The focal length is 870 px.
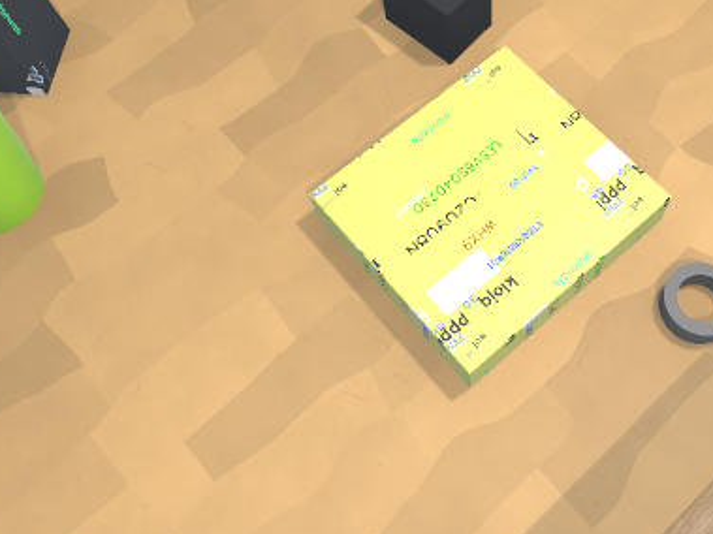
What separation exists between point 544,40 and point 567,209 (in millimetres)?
163

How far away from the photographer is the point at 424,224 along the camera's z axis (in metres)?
0.555

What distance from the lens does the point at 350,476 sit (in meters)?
0.544

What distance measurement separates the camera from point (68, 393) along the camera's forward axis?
0.589 m

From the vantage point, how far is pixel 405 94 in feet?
2.083

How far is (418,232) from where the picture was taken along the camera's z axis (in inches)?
21.79

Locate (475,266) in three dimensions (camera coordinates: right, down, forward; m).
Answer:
(0.074, -0.001, 0.540)

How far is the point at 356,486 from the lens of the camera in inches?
21.34

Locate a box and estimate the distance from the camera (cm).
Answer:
[490, 211], 55.2 cm

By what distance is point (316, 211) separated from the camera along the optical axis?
0.598 metres

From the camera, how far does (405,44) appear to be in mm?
651

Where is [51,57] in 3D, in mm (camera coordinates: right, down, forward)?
(-228, -158, 673)
